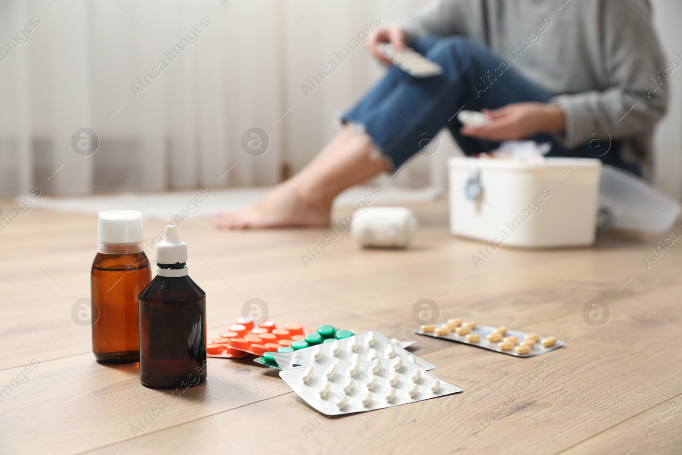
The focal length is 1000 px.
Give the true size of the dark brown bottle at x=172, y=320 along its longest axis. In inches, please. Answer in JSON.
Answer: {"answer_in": 4.5}
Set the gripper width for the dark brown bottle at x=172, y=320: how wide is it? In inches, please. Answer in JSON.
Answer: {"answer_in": 1.8}
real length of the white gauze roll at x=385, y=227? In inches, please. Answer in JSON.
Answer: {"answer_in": 3.2}
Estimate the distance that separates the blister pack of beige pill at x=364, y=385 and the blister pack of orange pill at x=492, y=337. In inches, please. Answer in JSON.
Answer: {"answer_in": 5.7}
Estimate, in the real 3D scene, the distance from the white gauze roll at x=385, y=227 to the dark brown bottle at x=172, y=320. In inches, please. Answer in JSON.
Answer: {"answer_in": 21.7}
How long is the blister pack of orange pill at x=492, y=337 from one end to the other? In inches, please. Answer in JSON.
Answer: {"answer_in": 4.8}
